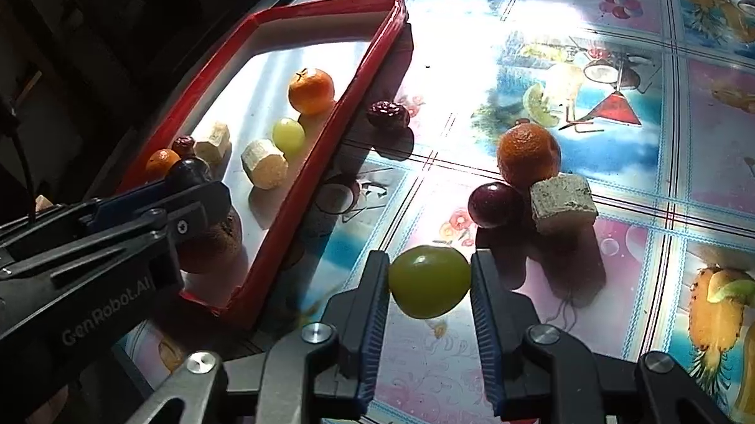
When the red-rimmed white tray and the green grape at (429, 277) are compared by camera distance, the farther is the red-rimmed white tray.
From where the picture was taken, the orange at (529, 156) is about 183 millimeters away.
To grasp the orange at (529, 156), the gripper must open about 32 millimeters.
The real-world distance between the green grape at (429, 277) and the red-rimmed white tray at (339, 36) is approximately 299 millimeters.
